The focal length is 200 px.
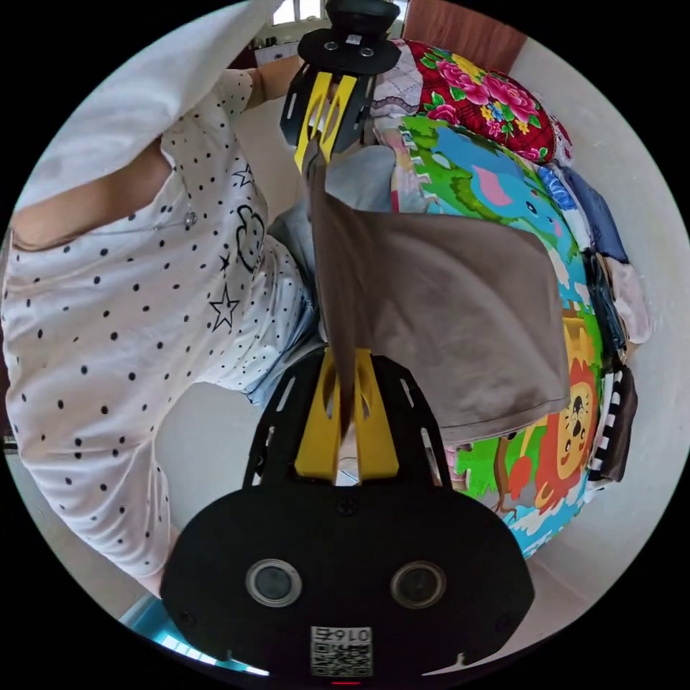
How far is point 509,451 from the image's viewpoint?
30.8cm

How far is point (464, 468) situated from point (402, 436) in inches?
14.84

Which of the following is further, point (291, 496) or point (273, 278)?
point (273, 278)

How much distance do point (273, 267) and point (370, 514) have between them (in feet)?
1.49

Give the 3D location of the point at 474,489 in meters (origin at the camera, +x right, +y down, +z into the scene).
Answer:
(0.269, 0.288, 0.306)

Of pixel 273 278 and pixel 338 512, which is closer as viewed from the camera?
pixel 338 512

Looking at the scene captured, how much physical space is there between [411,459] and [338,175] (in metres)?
0.67

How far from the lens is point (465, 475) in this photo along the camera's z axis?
30.8cm

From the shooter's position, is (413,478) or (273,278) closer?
(413,478)

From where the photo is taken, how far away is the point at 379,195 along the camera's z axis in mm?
472

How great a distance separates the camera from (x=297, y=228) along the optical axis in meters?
0.51

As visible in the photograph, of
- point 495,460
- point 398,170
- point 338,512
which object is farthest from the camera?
point 398,170

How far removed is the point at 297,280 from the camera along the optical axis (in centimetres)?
46.4

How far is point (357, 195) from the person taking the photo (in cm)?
46.5

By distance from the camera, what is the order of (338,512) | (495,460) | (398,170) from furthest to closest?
(398,170)
(495,460)
(338,512)

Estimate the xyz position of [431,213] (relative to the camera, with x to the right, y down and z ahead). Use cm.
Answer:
(20.8, -32.4, 39.1)

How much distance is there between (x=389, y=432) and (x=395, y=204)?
57.0 cm

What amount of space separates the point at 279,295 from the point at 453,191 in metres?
0.53

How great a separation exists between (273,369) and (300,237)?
373 millimetres

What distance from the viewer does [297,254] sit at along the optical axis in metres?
0.53

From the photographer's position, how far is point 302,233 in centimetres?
50.9

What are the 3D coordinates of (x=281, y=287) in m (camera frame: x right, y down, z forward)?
(-0.140, -0.140, 0.427)

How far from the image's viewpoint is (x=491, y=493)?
30.2 cm
